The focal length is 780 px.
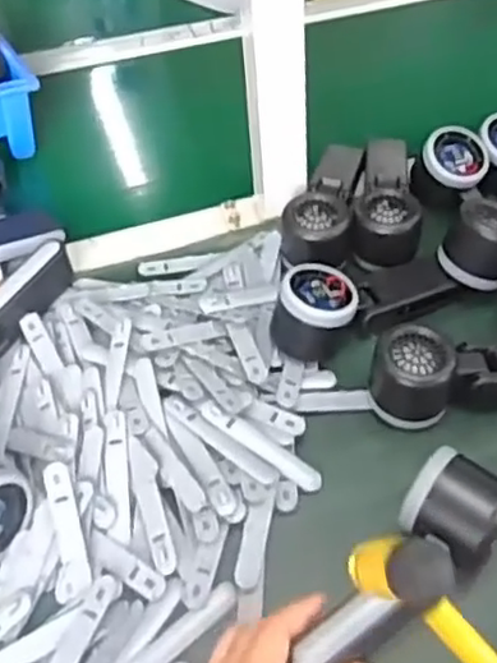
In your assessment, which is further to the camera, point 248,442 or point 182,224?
point 182,224

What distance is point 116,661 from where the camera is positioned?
1.570ft

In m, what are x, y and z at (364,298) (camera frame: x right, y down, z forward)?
(0.091, -0.027, 0.612)

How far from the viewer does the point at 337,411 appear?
578 millimetres

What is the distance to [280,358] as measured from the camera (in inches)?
23.61

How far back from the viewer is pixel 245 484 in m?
0.533

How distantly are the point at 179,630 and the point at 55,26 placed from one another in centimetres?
92.1

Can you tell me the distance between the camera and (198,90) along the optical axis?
1136mm

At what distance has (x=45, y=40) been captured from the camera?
3.697 ft

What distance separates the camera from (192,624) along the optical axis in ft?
1.611

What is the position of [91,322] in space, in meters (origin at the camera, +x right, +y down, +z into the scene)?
(-0.121, -0.008, 0.617)

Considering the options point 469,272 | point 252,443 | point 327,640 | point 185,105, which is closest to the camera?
point 327,640

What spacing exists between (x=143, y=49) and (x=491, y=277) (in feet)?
1.827

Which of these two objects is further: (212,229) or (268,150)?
(212,229)

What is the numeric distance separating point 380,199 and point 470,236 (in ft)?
0.266

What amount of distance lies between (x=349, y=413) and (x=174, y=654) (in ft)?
0.639

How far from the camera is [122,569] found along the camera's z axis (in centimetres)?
51.6

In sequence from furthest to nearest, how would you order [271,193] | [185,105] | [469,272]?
[185,105]
[271,193]
[469,272]

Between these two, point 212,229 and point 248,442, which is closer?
point 248,442

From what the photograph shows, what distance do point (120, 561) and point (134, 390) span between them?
4.59 inches

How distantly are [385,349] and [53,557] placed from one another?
251mm

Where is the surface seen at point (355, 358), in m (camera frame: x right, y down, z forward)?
(0.082, 0.019, 0.601)

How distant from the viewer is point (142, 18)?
3.870 ft
